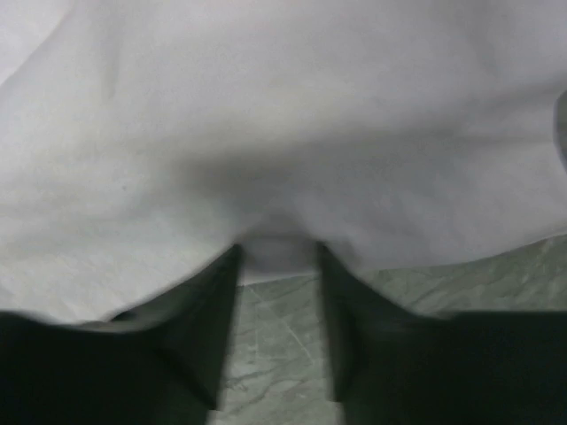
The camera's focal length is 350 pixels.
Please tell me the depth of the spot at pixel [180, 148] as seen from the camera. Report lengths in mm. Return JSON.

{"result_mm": 132}

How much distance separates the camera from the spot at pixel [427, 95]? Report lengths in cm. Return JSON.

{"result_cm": 12.2}

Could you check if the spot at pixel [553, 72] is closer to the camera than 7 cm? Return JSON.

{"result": false}

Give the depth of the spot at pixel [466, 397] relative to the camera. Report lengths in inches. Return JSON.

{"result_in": 1.2}

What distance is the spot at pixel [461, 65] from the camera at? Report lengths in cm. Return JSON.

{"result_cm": 11.8}

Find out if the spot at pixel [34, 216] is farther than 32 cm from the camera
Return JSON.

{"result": false}

